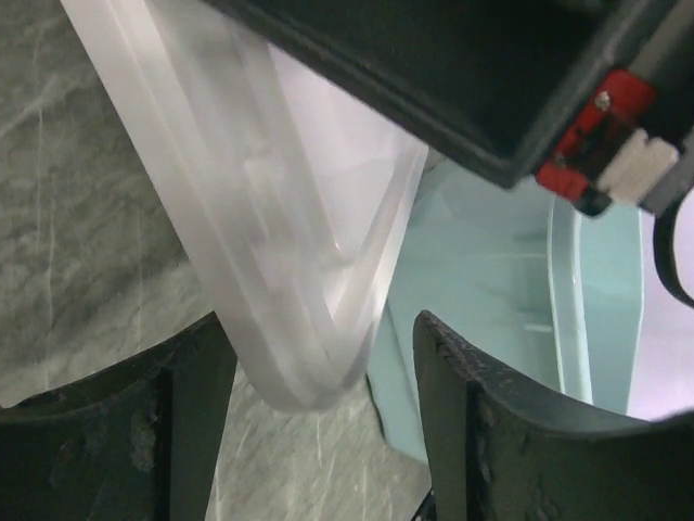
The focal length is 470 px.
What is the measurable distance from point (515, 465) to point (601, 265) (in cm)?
44.7

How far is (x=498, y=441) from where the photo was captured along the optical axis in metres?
0.068

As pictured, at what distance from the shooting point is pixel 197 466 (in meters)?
0.106

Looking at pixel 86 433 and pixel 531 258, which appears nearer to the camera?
pixel 86 433

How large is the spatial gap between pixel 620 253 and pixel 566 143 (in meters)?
0.427

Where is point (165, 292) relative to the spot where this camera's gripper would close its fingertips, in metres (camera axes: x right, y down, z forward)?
(-0.071, -0.005, 0.052)

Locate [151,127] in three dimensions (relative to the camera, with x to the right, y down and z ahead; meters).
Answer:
(-0.035, -0.024, 0.084)

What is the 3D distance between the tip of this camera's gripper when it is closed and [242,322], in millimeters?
48

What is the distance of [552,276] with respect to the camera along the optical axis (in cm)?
19.8

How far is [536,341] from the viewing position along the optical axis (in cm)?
22.1

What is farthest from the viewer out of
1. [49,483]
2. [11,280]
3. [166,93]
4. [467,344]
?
[11,280]

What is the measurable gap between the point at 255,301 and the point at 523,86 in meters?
0.068

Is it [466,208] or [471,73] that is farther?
[466,208]

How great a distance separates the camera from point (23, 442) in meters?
0.048

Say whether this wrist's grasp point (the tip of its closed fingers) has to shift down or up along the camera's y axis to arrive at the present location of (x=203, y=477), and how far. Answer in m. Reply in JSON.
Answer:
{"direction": "down", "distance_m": 0.034}

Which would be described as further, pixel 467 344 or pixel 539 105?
pixel 467 344

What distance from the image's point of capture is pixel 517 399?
0.079 meters

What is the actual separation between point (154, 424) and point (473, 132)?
0.235ft

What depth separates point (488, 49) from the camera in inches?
2.62

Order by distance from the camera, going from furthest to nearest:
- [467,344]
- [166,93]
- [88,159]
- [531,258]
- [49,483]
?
1. [531,258]
2. [88,159]
3. [467,344]
4. [166,93]
5. [49,483]

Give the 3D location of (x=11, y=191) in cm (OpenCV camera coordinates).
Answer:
(-11.3, -2.3, 15.5)

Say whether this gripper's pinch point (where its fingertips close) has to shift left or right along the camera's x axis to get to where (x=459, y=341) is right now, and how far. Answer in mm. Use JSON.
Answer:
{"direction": "right", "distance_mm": 35}

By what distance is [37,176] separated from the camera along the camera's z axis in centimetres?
16.2

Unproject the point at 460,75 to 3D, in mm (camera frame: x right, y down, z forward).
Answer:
(16, -27, 67)

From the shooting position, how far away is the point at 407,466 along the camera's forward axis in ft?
1.217

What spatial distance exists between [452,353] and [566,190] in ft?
0.151

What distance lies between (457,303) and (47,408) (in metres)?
0.206
